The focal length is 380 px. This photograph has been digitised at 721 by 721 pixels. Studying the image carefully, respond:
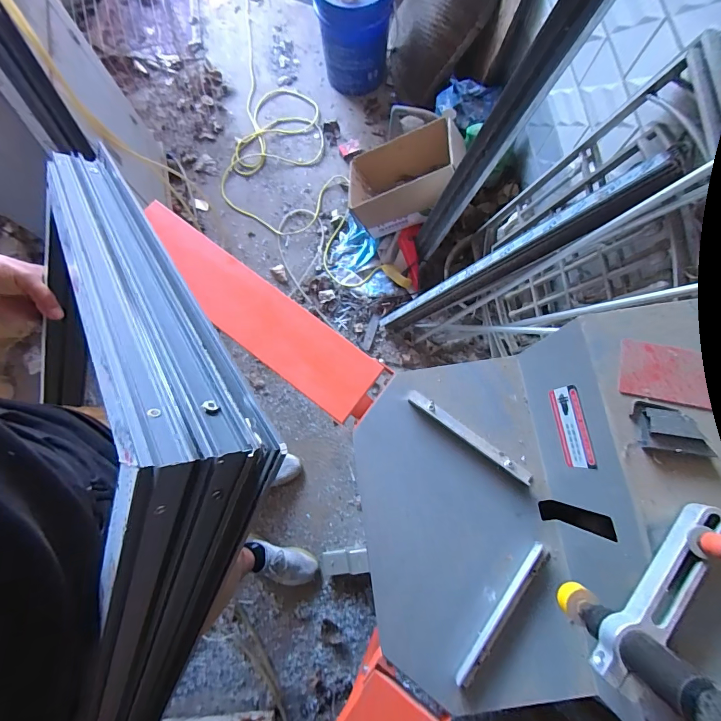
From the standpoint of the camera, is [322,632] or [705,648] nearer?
[705,648]

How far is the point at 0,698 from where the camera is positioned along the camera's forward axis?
10.99 inches

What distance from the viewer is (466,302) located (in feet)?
4.233

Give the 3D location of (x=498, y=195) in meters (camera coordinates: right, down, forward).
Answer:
(0.548, -0.655, 1.523)

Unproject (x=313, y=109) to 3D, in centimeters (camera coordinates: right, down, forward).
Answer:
(-21.4, -113.8, 174.0)

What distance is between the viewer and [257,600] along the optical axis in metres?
1.329

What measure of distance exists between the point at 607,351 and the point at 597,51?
40.70 inches

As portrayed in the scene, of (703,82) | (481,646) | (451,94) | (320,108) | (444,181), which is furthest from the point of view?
(320,108)

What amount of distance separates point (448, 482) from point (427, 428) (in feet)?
0.310

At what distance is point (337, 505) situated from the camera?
137.3cm

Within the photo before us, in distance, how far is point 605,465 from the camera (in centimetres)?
54.2

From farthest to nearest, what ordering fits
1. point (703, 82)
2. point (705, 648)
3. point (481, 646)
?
point (703, 82), point (481, 646), point (705, 648)

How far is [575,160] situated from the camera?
99.7cm

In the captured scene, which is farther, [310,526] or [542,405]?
[310,526]

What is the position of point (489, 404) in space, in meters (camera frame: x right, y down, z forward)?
(0.216, 0.075, 0.647)

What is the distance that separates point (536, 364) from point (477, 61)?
142.1cm

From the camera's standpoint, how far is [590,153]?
0.962 m

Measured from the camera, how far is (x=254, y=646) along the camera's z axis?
129.5cm

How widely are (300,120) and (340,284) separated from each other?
2.654 feet

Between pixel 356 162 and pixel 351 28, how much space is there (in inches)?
20.17

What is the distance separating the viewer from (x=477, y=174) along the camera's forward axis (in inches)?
42.62

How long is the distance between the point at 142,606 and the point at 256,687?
1339mm
